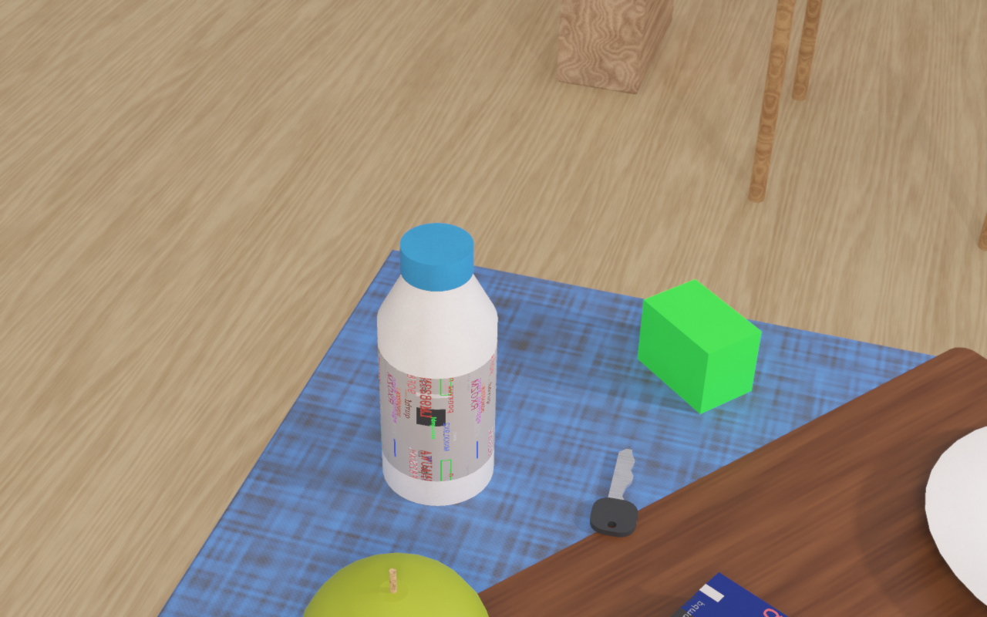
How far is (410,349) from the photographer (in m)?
0.58

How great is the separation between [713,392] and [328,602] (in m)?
0.25

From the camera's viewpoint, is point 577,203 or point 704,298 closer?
point 704,298

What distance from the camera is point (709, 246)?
230.7 cm

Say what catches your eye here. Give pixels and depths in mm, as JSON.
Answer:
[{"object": "block", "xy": [698, 345], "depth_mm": 665}, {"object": "key", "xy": [615, 502], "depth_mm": 630}]

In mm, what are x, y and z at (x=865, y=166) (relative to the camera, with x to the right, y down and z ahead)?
(655, -249, 2511)

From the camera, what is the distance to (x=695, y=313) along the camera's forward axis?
68.5 cm

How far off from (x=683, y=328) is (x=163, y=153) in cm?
196.7

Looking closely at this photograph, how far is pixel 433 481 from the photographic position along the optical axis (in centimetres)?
62.2

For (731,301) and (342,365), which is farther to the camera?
(731,301)

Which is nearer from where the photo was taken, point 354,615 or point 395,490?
point 354,615

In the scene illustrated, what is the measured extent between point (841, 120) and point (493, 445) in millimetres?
2145

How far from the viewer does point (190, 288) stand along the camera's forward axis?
218.9 cm

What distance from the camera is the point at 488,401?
0.61 m

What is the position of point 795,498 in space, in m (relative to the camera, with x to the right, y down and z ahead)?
(0.135, 0.085, 0.638)

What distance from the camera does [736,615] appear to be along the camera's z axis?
564 mm

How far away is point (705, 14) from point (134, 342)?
4.864ft

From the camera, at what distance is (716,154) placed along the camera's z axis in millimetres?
2535
